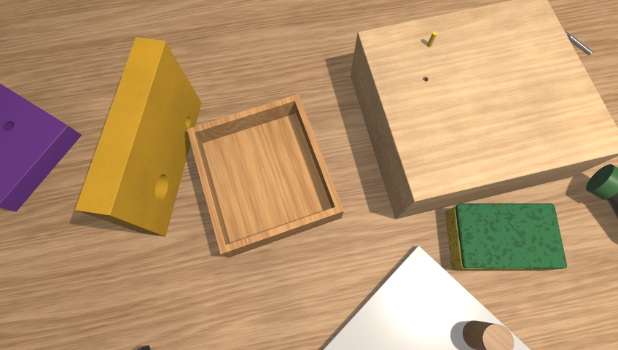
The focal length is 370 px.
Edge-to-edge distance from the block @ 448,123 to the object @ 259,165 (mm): 50
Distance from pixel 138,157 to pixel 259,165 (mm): 118
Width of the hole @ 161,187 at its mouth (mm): 24
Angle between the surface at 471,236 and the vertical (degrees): 90
